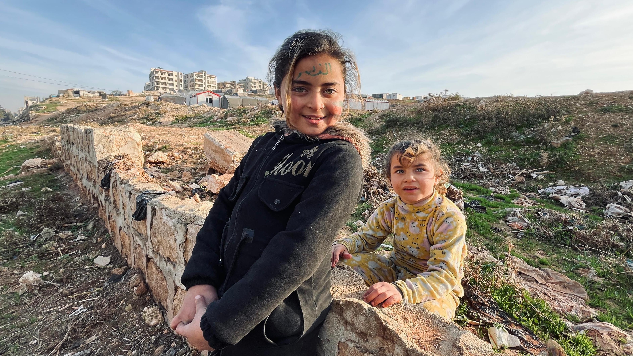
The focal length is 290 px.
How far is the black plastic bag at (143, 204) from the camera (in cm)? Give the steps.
Opposite edges: (163, 191), (135, 220)
Real size: about 37.4 cm
Apparent size = sqrt((163 - 135)^2 + (220 - 191)^2) = 40 px
Distance from the camera = focal length * real size / apparent size = 290 * 37.4 / 40 = 271.1 cm
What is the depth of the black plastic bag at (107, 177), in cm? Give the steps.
Opposite edges: (110, 168), (106, 190)
Real size: about 27.6 cm
Apparent size = sqrt((110 - 106)^2 + (190 - 168)^2) = 22 px
Distance from the camera = focal length * real size / apparent size = 290 * 27.6 / 22 = 363.8 cm
